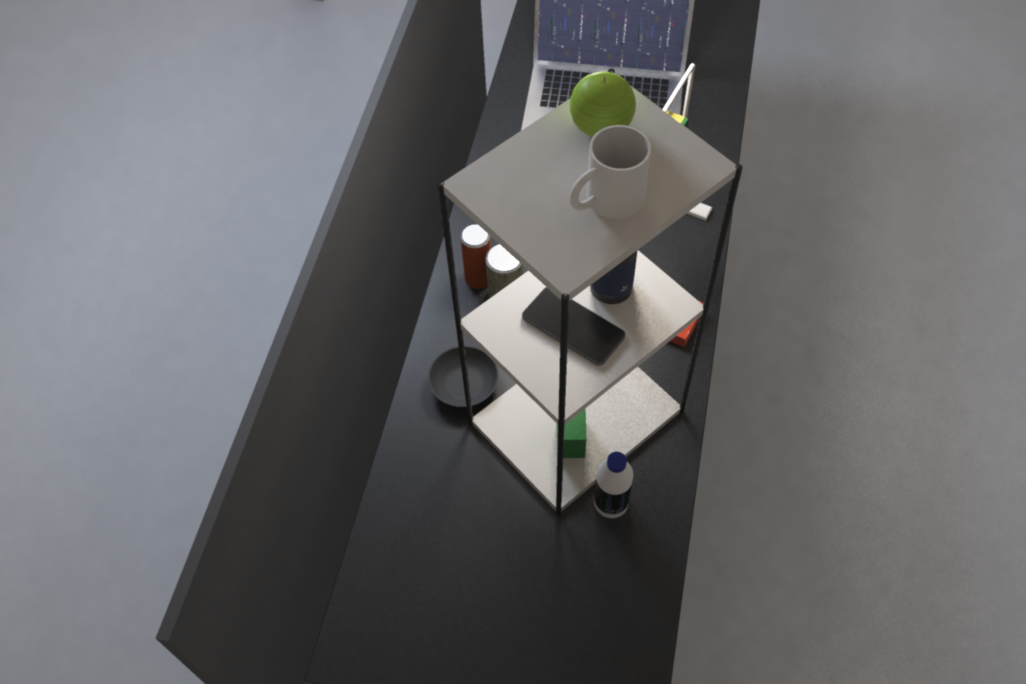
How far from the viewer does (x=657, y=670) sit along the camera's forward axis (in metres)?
1.57

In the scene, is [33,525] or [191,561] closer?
[191,561]

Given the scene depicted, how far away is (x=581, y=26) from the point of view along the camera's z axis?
7.147 ft

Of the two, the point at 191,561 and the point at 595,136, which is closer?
the point at 595,136

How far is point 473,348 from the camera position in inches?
72.65

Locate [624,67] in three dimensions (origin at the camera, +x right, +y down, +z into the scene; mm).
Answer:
(239, -588, 2224)

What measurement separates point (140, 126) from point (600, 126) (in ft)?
7.66

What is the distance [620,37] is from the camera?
2.18m

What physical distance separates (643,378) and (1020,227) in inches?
64.94

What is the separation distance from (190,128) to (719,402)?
1797 millimetres

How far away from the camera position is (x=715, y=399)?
2631 millimetres

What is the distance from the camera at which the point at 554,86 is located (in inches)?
86.96

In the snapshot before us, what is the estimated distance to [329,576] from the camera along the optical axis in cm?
228.0

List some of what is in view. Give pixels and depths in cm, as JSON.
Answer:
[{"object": "phone", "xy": [583, 327], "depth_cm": 150.6}, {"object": "bowl", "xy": [451, 376], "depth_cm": 184.6}]

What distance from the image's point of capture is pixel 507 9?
3428mm

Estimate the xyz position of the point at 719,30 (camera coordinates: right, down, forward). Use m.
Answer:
(0.458, -0.692, 2.307)

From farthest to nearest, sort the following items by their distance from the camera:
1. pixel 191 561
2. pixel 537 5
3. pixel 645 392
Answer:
pixel 537 5
pixel 645 392
pixel 191 561

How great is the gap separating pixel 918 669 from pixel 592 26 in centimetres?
155.3
